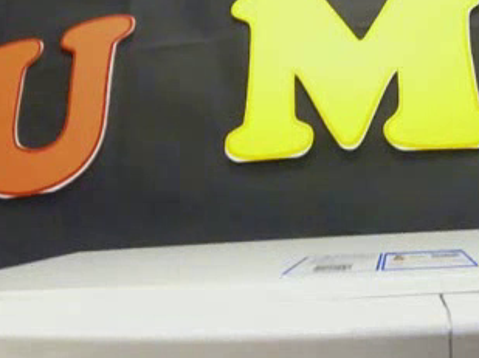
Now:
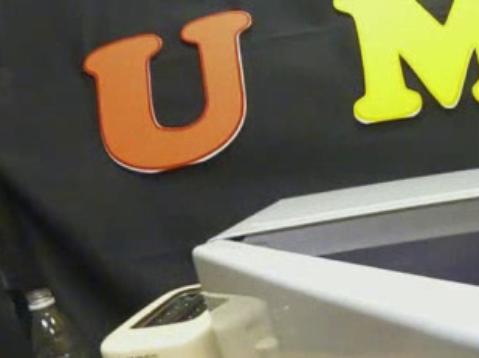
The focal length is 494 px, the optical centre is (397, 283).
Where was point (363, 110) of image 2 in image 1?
[237, 145]
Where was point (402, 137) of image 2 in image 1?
[285, 182]
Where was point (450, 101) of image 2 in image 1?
[351, 140]
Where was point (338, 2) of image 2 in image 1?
[238, 7]
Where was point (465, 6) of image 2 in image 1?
[395, 18]
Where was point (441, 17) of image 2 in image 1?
[360, 30]
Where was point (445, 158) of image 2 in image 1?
[332, 215]
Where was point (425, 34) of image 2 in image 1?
[334, 51]
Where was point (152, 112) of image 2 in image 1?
[16, 128]
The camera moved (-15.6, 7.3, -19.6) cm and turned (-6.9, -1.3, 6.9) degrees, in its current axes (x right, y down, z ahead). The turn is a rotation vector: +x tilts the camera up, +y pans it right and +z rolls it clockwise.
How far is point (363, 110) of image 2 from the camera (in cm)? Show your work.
Same point in image 1: (237, 145)
Lens distortion: too large to triangulate
Depth by eye ≈ 73.7 cm
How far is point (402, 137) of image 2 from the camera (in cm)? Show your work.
Same point in image 1: (285, 182)
Lens distortion: too large to triangulate
Depth by eye ≈ 75.3 cm
